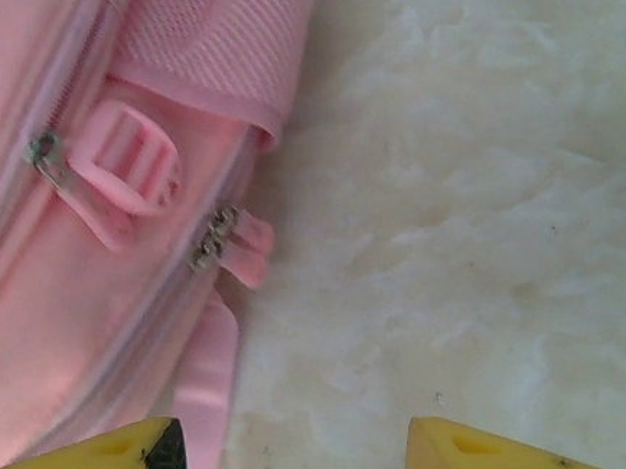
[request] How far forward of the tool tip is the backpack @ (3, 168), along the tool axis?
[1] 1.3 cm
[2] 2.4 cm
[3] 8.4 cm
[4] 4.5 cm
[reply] 3
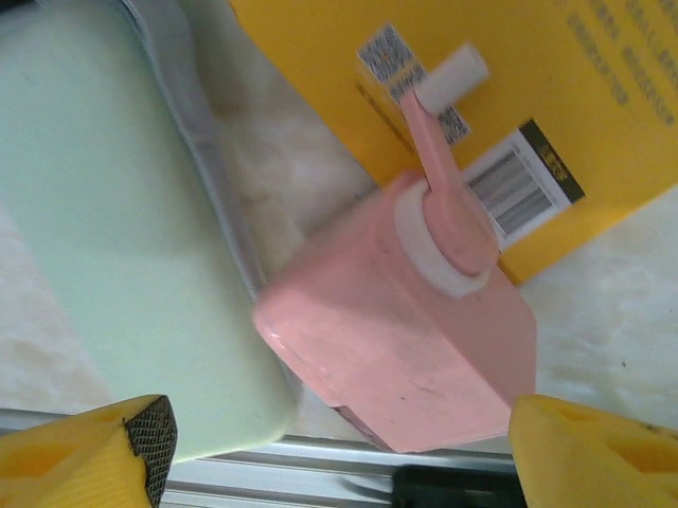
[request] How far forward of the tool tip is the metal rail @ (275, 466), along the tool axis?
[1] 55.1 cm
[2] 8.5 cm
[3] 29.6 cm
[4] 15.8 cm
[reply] 2
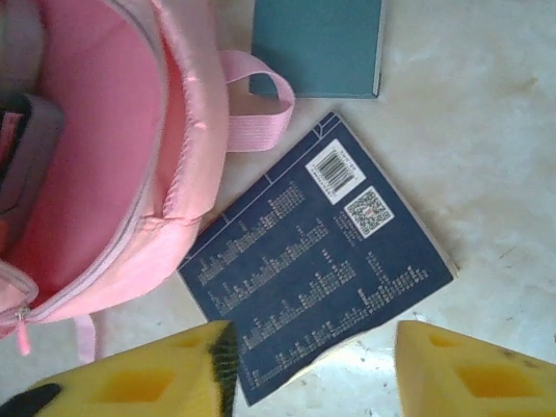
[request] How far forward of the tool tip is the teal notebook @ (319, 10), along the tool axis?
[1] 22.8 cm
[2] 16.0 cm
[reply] 1
